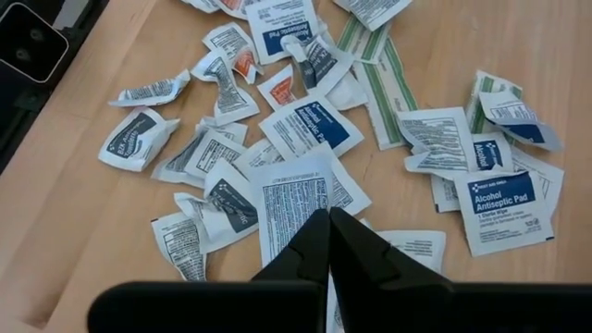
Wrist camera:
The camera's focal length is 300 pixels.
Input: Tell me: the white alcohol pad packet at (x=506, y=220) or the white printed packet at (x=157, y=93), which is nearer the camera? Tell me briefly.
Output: The white alcohol pad packet is nearer.
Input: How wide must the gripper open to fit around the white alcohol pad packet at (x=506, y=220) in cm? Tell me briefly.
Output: Probably around 5 cm.
